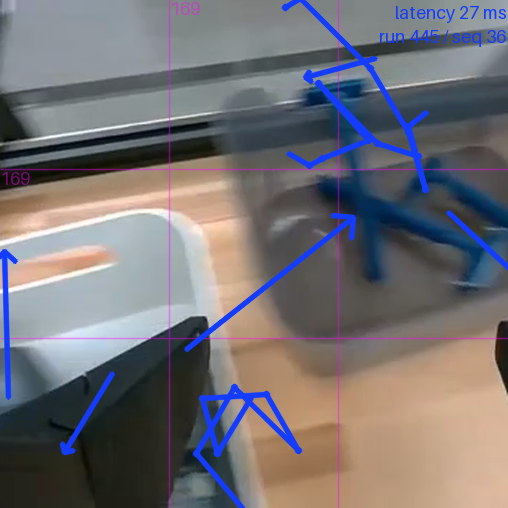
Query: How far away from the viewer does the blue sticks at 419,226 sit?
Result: 0.26 metres
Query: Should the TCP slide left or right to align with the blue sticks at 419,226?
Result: Right
